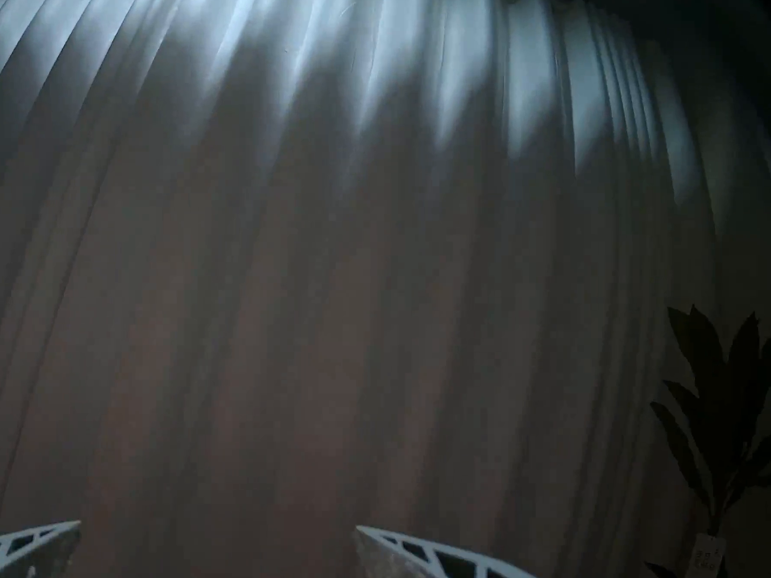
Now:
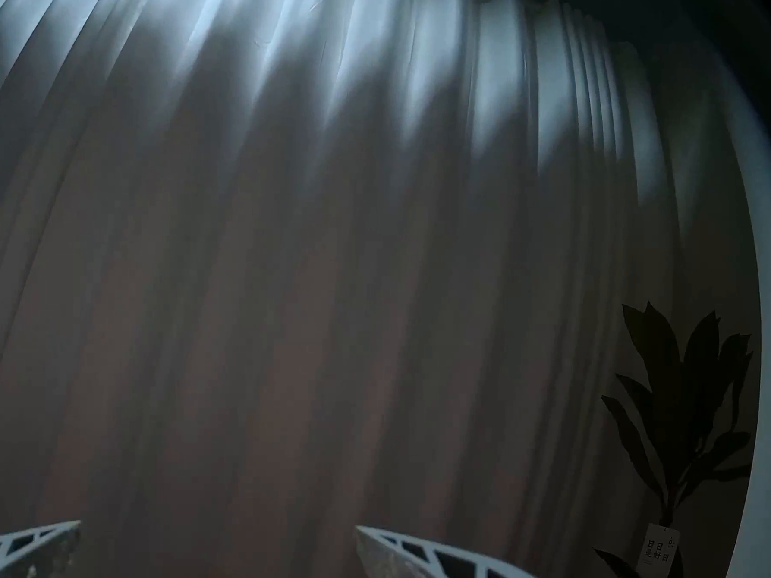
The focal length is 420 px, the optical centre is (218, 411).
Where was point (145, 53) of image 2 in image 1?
[176, 64]
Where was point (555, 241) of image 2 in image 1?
[598, 243]
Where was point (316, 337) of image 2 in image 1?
[355, 345]
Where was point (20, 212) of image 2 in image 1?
[57, 226]
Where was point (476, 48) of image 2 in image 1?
[507, 50]
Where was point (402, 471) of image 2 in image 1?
[448, 483]
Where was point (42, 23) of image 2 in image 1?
[72, 36]
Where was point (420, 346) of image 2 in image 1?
[464, 352]
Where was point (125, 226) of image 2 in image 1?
[160, 238]
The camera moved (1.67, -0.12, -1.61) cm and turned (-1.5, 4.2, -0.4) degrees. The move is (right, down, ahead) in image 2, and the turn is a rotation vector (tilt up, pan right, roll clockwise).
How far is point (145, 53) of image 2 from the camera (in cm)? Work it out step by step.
In image 1: (176, 64)
Lens distortion: too large to triangulate
Depth: about 115.8 cm
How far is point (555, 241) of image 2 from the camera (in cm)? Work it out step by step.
In image 1: (598, 243)
Lens distortion: too large to triangulate
Depth: about 99.6 cm
